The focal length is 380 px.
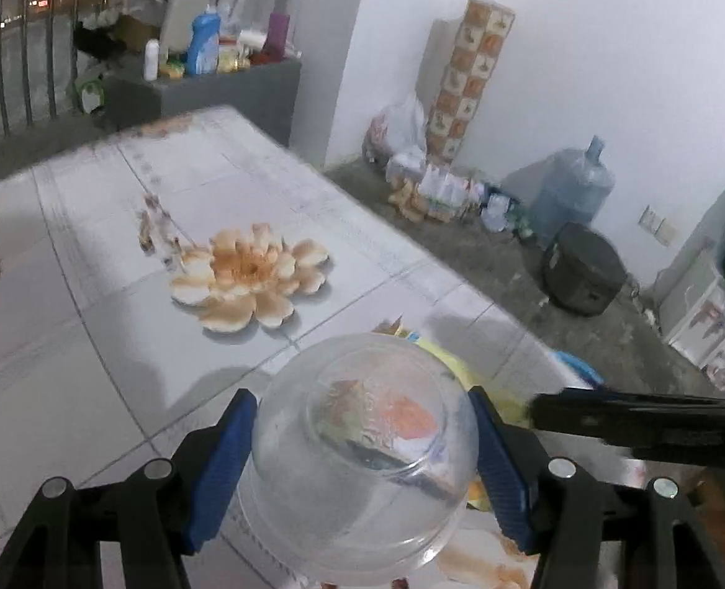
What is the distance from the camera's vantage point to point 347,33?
1.045m

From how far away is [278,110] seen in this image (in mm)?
1125

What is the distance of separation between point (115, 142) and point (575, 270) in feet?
3.714

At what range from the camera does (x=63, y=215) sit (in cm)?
23.7

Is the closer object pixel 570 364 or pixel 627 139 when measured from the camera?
pixel 570 364

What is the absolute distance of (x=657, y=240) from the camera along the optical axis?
1.221 m

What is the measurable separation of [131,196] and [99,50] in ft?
4.956

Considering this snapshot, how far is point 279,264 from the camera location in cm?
25.7

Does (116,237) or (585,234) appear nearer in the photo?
(116,237)

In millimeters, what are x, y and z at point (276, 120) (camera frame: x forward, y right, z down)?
(1154, -285, -581)

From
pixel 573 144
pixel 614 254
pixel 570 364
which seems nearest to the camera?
pixel 570 364

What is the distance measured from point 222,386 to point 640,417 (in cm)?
19.3

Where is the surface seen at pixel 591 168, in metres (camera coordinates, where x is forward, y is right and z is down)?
(1.134, 0.820, -0.455)

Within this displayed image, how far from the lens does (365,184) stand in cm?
135.3

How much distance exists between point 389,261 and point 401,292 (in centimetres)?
3.4

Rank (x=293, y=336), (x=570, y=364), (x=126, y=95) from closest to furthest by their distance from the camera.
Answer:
(x=293, y=336), (x=570, y=364), (x=126, y=95)

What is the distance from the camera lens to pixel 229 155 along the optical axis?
0.349 meters

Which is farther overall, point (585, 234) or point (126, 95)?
point (585, 234)

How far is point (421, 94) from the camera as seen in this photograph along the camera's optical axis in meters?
1.485

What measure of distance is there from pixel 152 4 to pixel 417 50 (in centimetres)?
106.2

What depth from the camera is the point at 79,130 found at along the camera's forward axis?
4.284ft

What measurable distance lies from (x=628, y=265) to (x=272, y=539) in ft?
5.691

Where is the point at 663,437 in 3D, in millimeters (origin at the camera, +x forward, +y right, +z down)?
(97, 108, 51)
